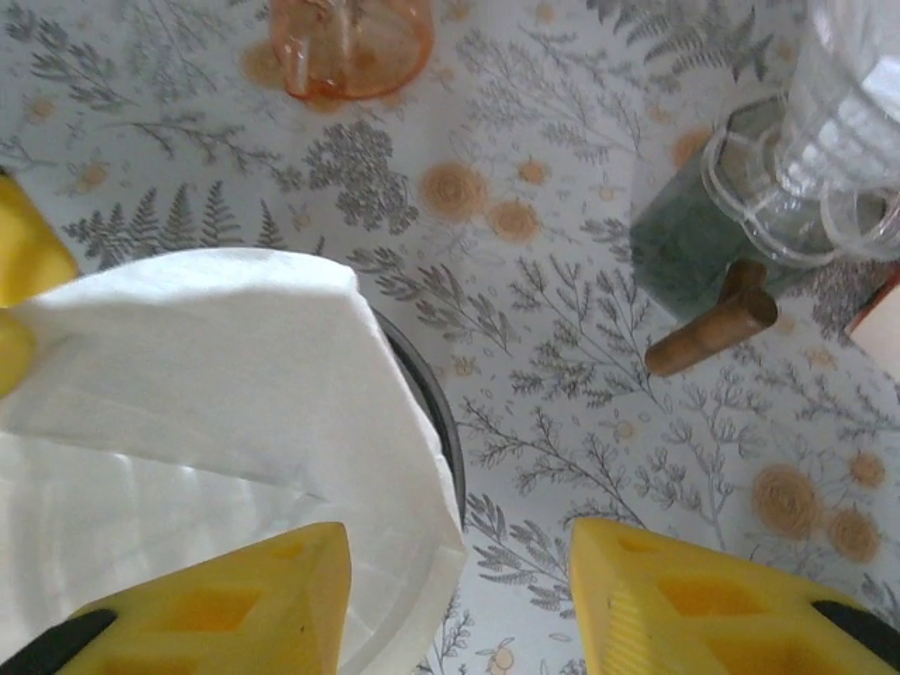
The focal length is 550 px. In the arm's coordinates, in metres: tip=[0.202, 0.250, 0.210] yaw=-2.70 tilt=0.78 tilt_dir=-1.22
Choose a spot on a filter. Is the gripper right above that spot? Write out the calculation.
Filter: at (198, 366)
Going straight down, the gripper lands at: (451, 543)
Error right in the picture ≈ -0.063 m
Error up in the picture ≈ 0.043 m
Picture right, in the arm's axes = (cos(yaw), sin(yaw)) = (cos(-2.70), sin(-2.70)) = (-0.904, -0.427)
Picture up, in the arm's axes = (-sin(yaw), cos(yaw)) = (0.427, -0.904)
Move = error right × picture right + error up × picture up = -0.063 × (-0.904, -0.427) + 0.043 × (0.427, -0.904) = (0.075, -0.012) m
Target = tip + move = (0.202, 0.250) + (0.075, -0.012) = (0.277, 0.238) m
Distance to move = √(0.075² + (-0.012)²) = 0.076 m
Lined up (within 0.02 m)? 0.076 ≥ 0.02, so no
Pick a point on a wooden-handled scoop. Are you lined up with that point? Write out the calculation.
Wooden-handled scoop: at (710, 336)
Going straight down, the gripper lands at: (451, 543)
Error right in the picture ≈ 0.128 m
Error up in the picture ≈ 0.083 m
Picture right, in the arm's axes = (cos(yaw), sin(yaw)) = (cos(-2.70), sin(-2.70)) = (-0.904, -0.427)
Picture up, in the arm's axes = (-sin(yaw), cos(yaw)) = (0.427, -0.904)
Move = error right × picture right + error up × picture up = 0.128 × (-0.904, -0.427) + 0.083 × (0.427, -0.904) = (-0.080, -0.130) m
Target = tip + move = (0.202, 0.250) + (-0.080, -0.130) = (0.122, 0.120) m
Distance to move = √((-0.080)² + (-0.130)²) = 0.153 m
Lined up (within 0.02 m)? 0.153 ≥ 0.02, so no
